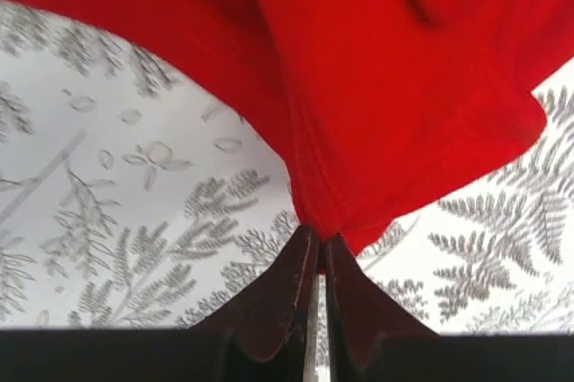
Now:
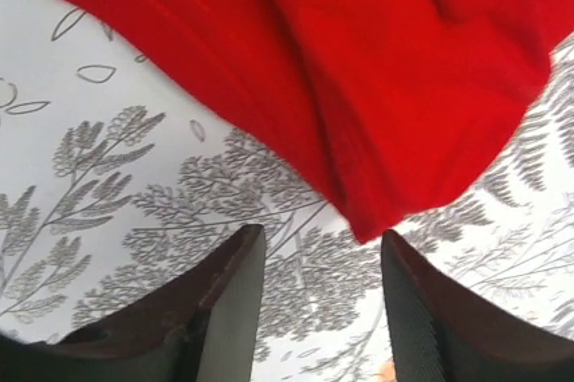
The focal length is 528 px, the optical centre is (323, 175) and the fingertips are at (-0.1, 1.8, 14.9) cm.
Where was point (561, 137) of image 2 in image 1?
out of view
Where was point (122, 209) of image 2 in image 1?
[226, 247]
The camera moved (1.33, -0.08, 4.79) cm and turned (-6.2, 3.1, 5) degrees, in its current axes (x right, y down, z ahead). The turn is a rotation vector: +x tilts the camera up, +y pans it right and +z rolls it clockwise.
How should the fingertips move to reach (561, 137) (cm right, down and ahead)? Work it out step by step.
Same point in image 1: out of view, so can't triangulate
Depth ≈ 20.4 cm
Right of the camera = (x - centre x) * depth / focal length = (561 - 323) * 20.4 / 528 = 9.2 cm
Down from the camera = (y - centre y) * depth / focal length = (137 - 175) * 20.4 / 528 = -1.5 cm
Offset = (right, down, depth) - fingertips = (9.2, -1.5, 20.4) - (-0.1, 1.8, 14.9) = (9.3, -3.3, 5.5) cm
If I closed now, would that point be between the fingertips? no
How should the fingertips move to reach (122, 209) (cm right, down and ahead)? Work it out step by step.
Same point in image 1: (226, 247)
Lens distortion: small
Without the rotation = (226, 247) rotated by (6.2, -3.1, -5) degrees = (201, 199)
Disparity in x = 201 - 122 = 79 px
Pixels from centre = 201 - 323 = -122 px
Depth = (focal length * move right - pixels from centre * move ahead) / disparity = (528 * 1.33 - (-122) * 4.79) / 79 = (702.24 - (-584.38)) / 79 = 1286.62 / 79 = 16.3 cm
Right of the camera = (x - centre x) * depth / focal length = (122 - 323) * 16.3 / 528 = -6.2 cm
Down from the camera = (y - centre y) * depth / focal length = (209 - 175) * 16.3 / 528 = 1.0 cm
Offset = (right, down, depth) - fingertips = (-6.2, 1.0, 16.3) - (-0.1, 1.8, 14.9) = (-6.1, -0.8, 1.4) cm
If I closed now, would that point be between the fingertips? no
